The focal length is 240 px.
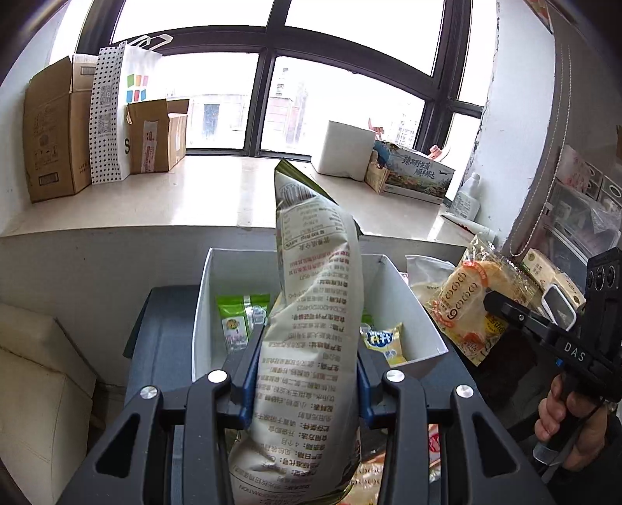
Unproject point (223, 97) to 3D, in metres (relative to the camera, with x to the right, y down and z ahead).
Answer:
(-0.297, -0.614, 0.651)

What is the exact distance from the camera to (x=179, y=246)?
1.175 feet

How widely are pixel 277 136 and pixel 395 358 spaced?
0.834m

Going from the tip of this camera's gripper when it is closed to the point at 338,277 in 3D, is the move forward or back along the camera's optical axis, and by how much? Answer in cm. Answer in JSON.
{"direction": "back", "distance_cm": 3.4}

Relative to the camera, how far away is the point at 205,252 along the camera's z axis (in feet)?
1.243

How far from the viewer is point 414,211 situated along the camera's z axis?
24.73 inches

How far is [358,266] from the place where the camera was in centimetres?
10.6

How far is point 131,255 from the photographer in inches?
13.40

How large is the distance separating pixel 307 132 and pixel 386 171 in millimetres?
374

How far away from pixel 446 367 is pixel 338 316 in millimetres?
408

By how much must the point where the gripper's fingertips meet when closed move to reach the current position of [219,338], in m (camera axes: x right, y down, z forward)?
(-0.130, 0.068, 0.200)

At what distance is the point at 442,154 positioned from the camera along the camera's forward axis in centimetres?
69.7

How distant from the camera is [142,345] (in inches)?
11.63

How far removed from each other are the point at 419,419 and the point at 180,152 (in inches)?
33.38

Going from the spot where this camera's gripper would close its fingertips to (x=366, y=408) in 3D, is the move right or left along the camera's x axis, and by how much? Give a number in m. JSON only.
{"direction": "right", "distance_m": 0.020}

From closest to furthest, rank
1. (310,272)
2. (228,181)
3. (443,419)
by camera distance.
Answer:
(443,419), (310,272), (228,181)

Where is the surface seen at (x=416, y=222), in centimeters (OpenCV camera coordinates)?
(27.8, -12.1, 55.6)

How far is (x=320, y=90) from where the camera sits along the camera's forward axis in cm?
70.8

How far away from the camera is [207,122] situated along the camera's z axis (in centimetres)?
69.5

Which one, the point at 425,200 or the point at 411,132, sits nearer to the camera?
the point at 425,200

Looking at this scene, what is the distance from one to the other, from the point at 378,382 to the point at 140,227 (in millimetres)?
402

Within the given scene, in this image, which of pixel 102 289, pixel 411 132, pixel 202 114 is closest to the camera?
pixel 102 289

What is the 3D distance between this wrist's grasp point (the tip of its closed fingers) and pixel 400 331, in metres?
0.246

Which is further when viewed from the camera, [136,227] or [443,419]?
[136,227]

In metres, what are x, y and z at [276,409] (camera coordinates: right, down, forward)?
(-0.010, 0.048, 0.071)

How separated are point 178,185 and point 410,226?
0.551 metres

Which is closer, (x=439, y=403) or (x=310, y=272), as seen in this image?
(x=439, y=403)
